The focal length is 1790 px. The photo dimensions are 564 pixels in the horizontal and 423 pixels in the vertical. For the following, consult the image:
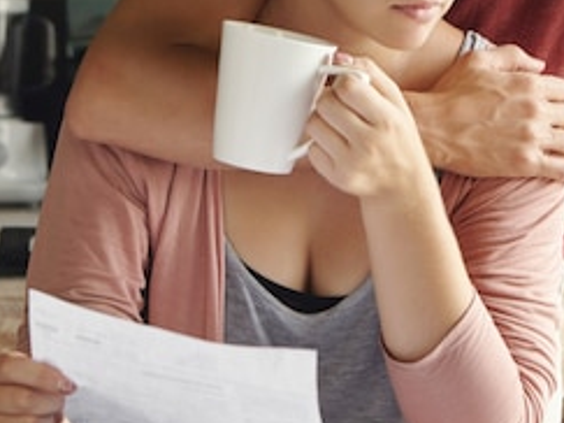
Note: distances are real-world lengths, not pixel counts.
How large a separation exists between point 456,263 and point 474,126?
16 centimetres

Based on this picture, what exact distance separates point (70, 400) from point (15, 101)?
2.79 m

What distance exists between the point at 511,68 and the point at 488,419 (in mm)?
317

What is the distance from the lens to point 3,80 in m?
3.86

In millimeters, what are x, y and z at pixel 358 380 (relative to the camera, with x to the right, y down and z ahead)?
(58, 126, 1350)

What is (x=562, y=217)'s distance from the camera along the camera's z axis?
143 centimetres

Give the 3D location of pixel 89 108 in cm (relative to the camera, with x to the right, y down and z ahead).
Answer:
(-15, -8, 137)

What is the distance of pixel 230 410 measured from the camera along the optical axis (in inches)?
43.5

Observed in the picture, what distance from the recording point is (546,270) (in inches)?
54.5

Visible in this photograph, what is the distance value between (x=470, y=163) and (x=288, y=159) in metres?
0.23

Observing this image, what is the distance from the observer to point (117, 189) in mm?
1362

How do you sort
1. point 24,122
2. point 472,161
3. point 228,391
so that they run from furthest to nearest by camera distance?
point 24,122
point 472,161
point 228,391

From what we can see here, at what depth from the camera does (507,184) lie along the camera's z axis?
1.39 m

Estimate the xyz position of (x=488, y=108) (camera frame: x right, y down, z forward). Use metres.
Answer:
(0.16, -0.08, 1.37)

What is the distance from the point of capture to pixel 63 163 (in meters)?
1.40

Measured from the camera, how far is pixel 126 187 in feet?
4.47

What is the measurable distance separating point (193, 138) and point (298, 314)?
0.15 metres

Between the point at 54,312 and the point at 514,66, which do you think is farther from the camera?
the point at 514,66

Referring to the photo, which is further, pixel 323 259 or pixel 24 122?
pixel 24 122

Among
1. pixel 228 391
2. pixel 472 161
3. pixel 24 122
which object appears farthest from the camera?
pixel 24 122

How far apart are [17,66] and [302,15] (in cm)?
254

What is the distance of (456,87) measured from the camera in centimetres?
141

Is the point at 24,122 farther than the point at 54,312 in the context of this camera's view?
Yes
